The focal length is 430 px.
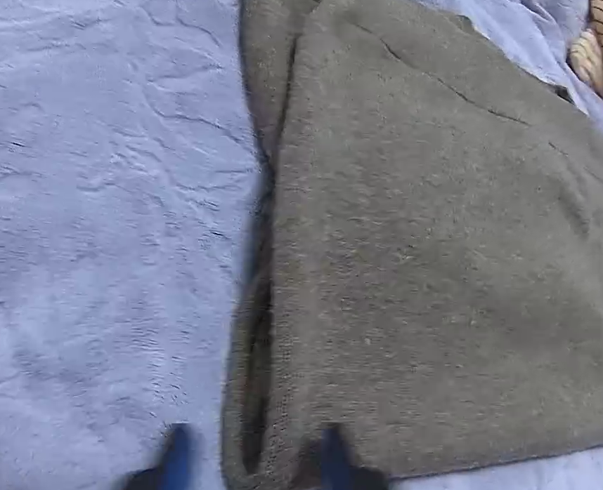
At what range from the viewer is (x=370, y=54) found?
0.21 m

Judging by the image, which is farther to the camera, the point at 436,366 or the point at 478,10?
the point at 478,10

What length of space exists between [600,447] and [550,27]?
0.47 m

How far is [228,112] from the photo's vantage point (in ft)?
0.56

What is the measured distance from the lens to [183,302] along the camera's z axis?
135 millimetres

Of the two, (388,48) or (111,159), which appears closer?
(111,159)

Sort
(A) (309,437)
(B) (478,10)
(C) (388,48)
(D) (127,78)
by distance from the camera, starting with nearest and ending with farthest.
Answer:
1. (A) (309,437)
2. (D) (127,78)
3. (C) (388,48)
4. (B) (478,10)

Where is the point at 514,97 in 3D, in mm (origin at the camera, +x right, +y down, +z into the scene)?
(158, -115, 284)

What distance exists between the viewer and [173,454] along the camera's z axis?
96 millimetres

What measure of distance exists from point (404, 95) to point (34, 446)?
219 millimetres

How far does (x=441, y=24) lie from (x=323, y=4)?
11.6cm

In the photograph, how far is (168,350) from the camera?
0.13 meters

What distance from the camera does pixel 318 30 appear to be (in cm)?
19.6

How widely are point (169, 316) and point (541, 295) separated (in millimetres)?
191

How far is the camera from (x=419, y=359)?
0.16 metres

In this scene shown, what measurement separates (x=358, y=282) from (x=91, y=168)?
103 millimetres

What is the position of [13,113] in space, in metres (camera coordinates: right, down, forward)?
(-0.102, -0.054, 0.129)

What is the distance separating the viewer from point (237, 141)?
0.17 m

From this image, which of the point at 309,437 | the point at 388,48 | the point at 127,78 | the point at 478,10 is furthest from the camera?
the point at 478,10

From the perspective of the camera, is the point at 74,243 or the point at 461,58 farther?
the point at 461,58

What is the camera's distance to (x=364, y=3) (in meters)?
0.23

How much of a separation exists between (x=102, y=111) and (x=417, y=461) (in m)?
0.18

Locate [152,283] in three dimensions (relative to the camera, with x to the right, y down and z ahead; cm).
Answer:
(-4.7, 1.2, 13.3)
